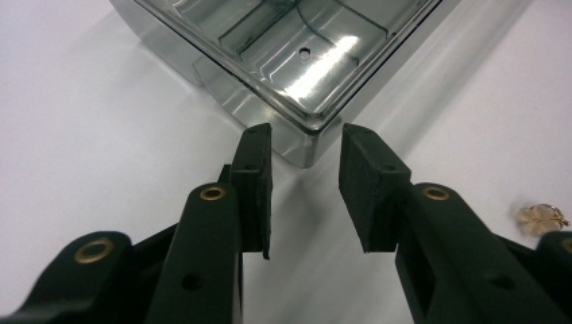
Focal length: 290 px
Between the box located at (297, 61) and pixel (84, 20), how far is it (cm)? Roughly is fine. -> 12 centimetres
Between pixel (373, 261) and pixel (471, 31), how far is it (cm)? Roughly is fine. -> 13 centimetres
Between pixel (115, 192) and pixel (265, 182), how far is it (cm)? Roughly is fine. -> 9 centimetres
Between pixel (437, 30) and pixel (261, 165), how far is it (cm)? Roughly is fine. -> 13 centimetres
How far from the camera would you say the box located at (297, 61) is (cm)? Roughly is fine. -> 15 centimetres
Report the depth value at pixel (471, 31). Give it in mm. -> 150 millimetres
